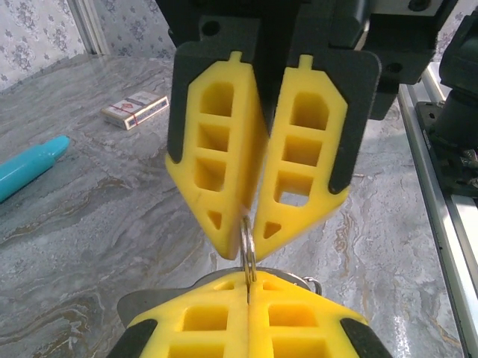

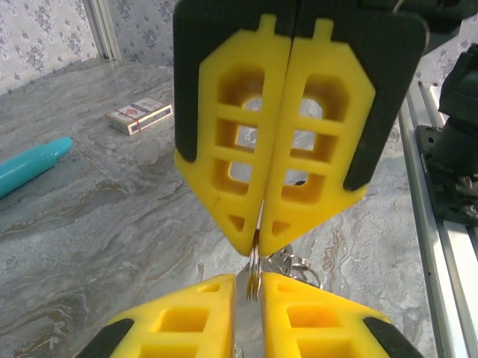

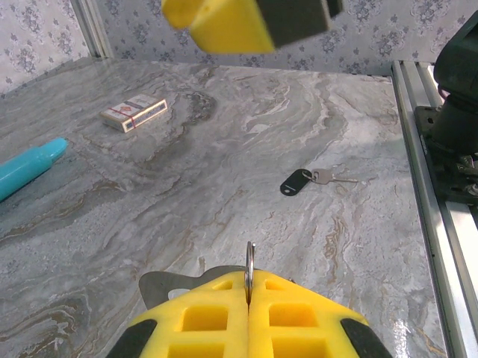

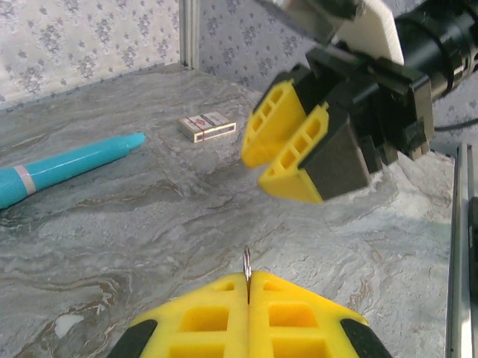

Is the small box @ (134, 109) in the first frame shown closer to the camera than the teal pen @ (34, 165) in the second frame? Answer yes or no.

no

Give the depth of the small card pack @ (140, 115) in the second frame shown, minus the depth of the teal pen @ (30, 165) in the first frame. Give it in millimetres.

109

